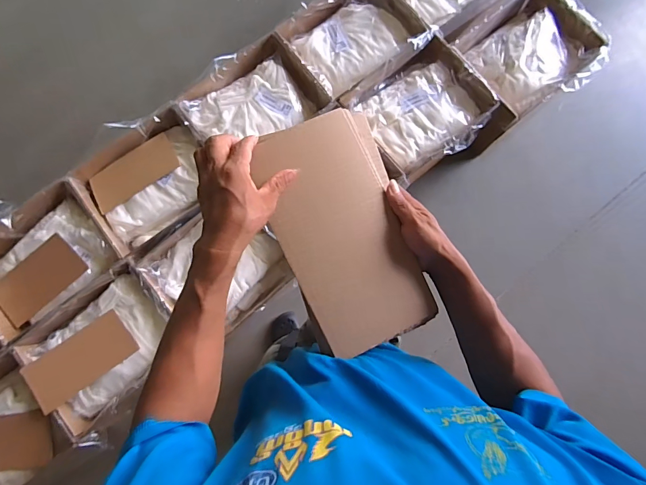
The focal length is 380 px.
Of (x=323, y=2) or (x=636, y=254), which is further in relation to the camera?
(x=636, y=254)

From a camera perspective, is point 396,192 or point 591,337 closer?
point 396,192

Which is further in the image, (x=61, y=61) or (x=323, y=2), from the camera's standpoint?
(x=61, y=61)

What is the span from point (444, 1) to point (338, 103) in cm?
50.3

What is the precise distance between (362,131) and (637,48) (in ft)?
5.446

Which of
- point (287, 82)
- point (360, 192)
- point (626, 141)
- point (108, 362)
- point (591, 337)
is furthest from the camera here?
point (591, 337)

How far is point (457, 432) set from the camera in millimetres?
284

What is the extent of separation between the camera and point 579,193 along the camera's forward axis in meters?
1.443

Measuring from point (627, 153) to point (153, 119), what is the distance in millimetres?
1628

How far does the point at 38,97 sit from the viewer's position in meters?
1.514

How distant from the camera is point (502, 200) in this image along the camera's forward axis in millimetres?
1500

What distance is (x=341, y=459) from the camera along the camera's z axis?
0.258 m

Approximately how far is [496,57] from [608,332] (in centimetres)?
112.5

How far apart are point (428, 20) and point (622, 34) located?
0.901m

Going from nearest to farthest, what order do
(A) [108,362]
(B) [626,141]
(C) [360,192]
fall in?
(C) [360,192]
(A) [108,362]
(B) [626,141]

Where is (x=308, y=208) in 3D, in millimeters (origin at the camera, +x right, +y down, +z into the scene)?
(-17, -42, 458)

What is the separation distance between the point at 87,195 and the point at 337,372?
107.7 centimetres

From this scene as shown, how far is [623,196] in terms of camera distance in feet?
4.526

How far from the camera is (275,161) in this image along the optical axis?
46.3 centimetres

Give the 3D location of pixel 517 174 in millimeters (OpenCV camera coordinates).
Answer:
(758, -263, 1467)

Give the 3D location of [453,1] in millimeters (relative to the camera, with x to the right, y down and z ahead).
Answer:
(429, -795, 1241)

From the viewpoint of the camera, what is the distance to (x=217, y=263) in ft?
1.294

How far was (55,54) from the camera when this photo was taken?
1.558m
